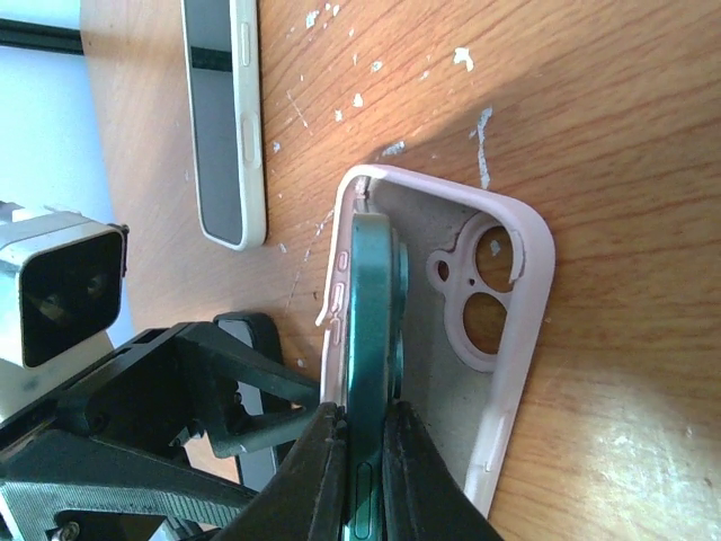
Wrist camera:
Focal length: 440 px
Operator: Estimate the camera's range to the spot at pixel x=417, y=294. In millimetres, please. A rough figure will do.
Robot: The distance from the camera to the spot at pixel x=417, y=294 is 135 mm.
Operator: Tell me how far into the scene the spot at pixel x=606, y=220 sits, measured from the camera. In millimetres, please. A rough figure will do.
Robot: The spot at pixel x=606, y=220 appears at a camera distance of 88 mm.
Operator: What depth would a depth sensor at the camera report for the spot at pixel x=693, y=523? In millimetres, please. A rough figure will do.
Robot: The camera sees the spot at pixel x=693, y=523 at a depth of 83 mm.
